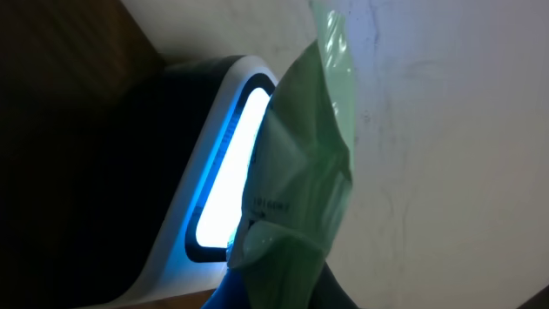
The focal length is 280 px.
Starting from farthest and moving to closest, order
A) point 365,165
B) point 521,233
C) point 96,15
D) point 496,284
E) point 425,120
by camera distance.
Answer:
point 496,284 → point 521,233 → point 365,165 → point 425,120 → point 96,15

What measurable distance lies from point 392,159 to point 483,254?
0.843ft

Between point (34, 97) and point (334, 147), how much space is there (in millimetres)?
130

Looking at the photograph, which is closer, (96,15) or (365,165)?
(96,15)

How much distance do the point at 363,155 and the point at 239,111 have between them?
6.12 inches

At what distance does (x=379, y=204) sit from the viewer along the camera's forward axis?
30.1 centimetres

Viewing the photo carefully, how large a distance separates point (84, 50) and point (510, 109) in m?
0.268

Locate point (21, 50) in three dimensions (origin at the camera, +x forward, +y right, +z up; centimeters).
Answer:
(11.8, -10.7, 4.4)

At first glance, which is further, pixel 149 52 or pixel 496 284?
pixel 496 284

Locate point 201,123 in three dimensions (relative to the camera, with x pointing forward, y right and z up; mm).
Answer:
(108, -28, 12)

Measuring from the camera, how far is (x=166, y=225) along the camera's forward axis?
0.099m

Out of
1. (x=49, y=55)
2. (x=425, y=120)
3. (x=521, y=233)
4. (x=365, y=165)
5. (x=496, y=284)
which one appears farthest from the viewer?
(x=496, y=284)

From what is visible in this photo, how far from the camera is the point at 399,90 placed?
0.188m

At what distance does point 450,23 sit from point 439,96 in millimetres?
49

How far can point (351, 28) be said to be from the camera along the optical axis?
0.161m

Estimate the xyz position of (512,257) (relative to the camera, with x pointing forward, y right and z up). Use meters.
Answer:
(0.377, 0.319, -0.138)

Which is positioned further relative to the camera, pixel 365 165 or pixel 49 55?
pixel 365 165

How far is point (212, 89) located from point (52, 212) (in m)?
0.092

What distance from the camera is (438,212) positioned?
30.1 centimetres

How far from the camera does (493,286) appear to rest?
0.466m

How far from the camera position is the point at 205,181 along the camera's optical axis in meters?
0.108

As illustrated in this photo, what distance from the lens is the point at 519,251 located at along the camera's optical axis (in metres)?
0.362

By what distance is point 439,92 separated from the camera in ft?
0.611
